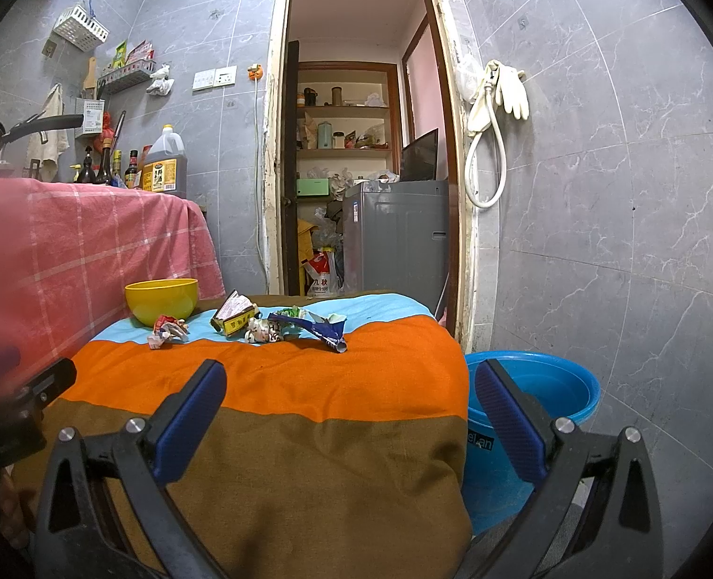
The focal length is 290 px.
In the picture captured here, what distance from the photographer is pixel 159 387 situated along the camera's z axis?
21.8 cm

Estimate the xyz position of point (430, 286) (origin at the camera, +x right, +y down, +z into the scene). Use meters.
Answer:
(0.368, -0.013, 1.409)

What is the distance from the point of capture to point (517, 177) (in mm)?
820

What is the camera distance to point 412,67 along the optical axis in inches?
64.82

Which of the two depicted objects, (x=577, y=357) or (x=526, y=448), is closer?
(x=526, y=448)

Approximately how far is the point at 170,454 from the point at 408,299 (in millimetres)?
398

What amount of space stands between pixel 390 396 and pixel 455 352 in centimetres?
9.4

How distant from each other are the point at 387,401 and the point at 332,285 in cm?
168.0

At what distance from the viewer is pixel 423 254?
4.499ft

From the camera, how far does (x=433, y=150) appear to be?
1317 mm

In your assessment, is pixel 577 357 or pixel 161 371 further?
pixel 577 357

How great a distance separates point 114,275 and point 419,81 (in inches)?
81.76

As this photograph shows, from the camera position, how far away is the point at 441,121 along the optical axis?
54.36 inches

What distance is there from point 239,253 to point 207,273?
0.523 feet

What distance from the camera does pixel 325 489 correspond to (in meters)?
0.141

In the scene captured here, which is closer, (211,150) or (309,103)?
(211,150)

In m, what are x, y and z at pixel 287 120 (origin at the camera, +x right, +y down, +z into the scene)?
(-0.426, -1.063, 1.561)

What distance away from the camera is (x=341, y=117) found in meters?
2.054

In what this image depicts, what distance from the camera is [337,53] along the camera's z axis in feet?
5.862

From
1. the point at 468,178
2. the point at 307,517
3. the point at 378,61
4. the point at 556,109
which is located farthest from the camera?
the point at 378,61

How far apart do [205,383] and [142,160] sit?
39.66 inches

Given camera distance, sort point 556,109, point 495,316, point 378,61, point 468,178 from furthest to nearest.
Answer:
point 378,61, point 495,316, point 468,178, point 556,109

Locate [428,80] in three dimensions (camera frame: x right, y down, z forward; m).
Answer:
(0.476, -1.331, 1.456)
